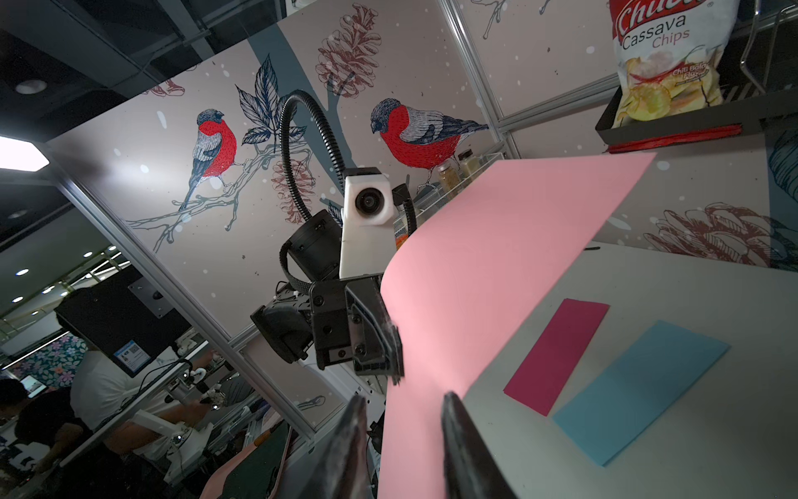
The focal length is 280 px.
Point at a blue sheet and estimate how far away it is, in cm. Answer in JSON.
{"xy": [608, 414], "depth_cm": 49.5}
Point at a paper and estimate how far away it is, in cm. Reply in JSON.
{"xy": [538, 380], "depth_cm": 61.5}
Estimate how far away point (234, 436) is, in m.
1.164
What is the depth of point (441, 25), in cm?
83.7
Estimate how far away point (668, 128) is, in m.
0.435
